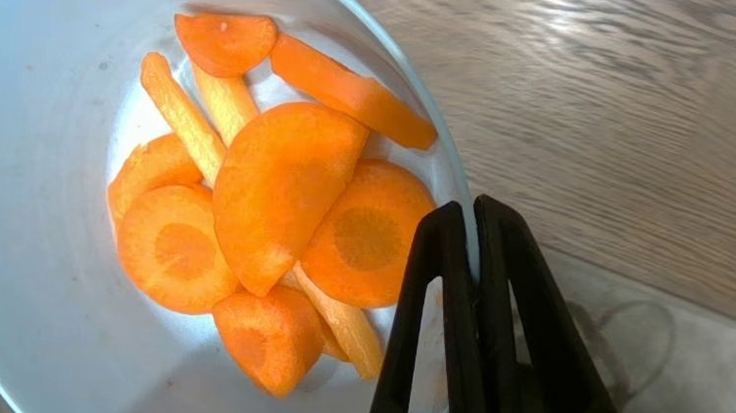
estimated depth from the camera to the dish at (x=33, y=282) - 16.5 cm
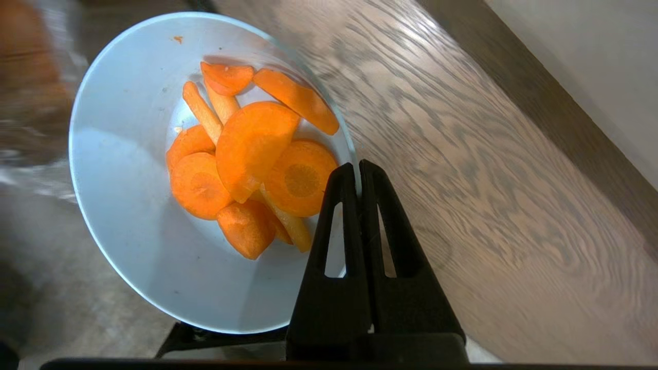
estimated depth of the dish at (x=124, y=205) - 15.5 cm
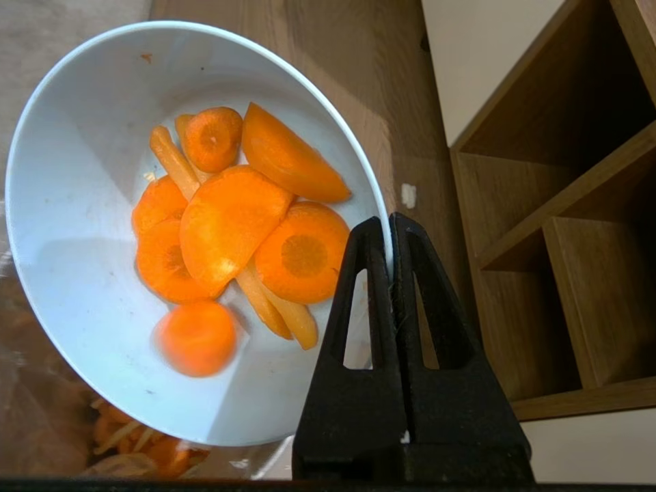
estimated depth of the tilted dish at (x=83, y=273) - 15.9 cm
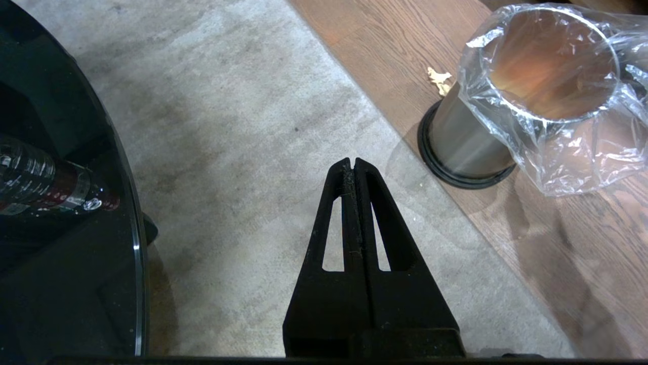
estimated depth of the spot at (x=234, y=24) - 87.1 cm
